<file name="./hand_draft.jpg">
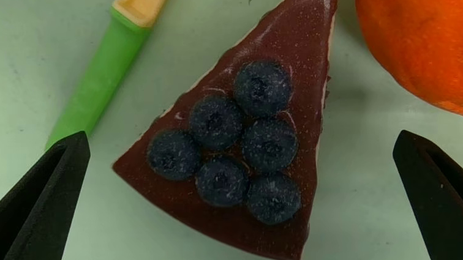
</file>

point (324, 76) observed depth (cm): 11.6
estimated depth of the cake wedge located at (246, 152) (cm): 11.4
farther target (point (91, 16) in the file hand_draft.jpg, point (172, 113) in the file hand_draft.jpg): point (91, 16) in the file hand_draft.jpg
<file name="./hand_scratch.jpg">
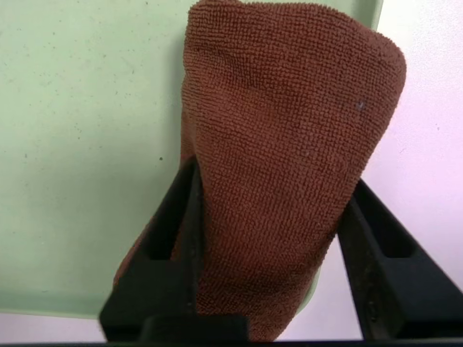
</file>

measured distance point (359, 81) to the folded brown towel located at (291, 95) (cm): 2.2
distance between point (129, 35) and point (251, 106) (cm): 7.0
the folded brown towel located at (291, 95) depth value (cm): 9.9
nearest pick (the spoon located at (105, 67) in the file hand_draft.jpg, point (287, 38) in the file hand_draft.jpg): point (287, 38) in the file hand_draft.jpg
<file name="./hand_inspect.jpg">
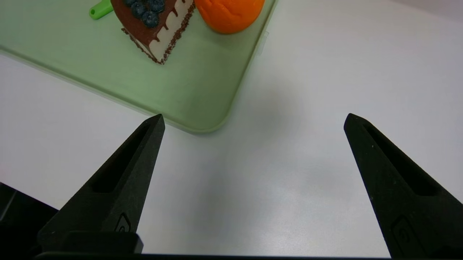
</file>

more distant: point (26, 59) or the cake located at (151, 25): point (26, 59)
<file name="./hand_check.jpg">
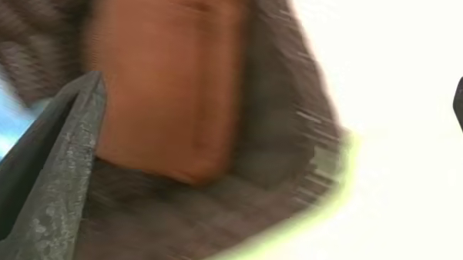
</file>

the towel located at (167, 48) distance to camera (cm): 24.4
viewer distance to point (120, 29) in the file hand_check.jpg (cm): 23.9
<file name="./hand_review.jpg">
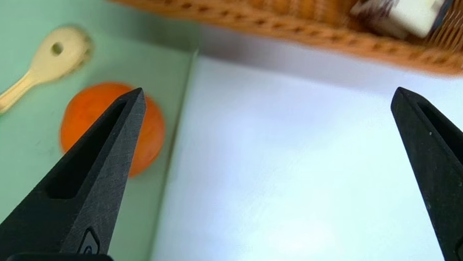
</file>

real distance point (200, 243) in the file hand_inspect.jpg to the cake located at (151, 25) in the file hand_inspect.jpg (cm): 23.1
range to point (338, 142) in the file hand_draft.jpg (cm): 15.9
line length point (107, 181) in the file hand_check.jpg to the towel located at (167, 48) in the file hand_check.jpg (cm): 10.7
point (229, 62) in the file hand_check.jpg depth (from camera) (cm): 24.9
